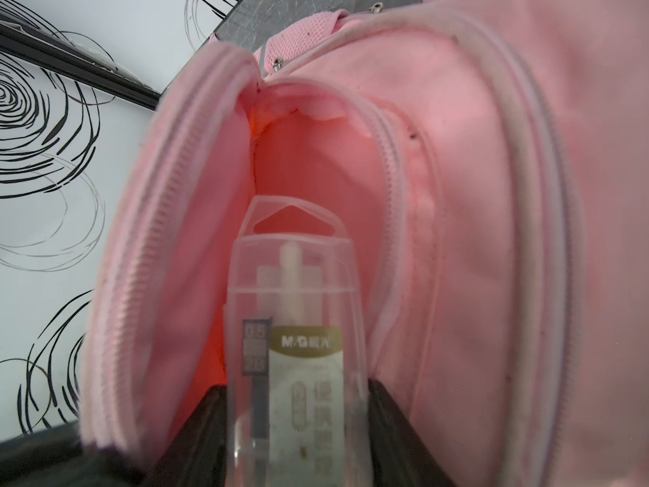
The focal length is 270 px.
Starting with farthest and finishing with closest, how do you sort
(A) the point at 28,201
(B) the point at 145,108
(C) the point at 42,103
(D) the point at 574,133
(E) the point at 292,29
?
1. (B) the point at 145,108
2. (C) the point at 42,103
3. (A) the point at 28,201
4. (E) the point at 292,29
5. (D) the point at 574,133

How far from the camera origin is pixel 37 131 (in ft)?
1.440

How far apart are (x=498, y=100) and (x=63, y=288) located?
65.3 centimetres

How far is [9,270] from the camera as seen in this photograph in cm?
39.5

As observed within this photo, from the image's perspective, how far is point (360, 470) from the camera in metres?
0.060

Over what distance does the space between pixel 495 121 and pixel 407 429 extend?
7.6 centimetres

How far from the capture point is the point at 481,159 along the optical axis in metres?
0.077

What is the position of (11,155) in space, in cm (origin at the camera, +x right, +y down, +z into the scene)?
(-54.1, -14.3, 41.0)

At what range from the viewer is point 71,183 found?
1.547ft

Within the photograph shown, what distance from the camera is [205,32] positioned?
1.552 ft

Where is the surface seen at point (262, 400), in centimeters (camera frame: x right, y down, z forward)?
(-1.7, 3.8, 7.0)

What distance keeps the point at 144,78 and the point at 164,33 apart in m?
0.142

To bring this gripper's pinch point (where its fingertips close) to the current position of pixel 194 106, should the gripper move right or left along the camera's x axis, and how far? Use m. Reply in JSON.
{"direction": "left", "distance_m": 0.019}

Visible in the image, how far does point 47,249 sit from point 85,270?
67mm

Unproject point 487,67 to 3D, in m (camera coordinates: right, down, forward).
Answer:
(0.043, -0.044, 0.078)

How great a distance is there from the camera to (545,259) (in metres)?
0.071

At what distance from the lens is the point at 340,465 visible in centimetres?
6.5

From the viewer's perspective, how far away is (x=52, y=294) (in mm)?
436

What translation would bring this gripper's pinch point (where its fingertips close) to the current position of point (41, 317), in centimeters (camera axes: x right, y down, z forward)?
(-48.2, 7.2, 32.7)

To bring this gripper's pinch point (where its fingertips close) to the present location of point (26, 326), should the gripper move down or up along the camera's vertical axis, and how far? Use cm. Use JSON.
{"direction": "down", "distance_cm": 8.1}

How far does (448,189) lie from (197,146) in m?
0.069

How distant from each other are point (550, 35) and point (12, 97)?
72.2cm

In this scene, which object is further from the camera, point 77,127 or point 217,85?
point 77,127

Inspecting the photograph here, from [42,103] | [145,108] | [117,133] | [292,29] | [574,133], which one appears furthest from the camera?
[145,108]

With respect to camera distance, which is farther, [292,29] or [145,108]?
[145,108]

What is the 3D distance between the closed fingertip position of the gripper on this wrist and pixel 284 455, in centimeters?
2.7
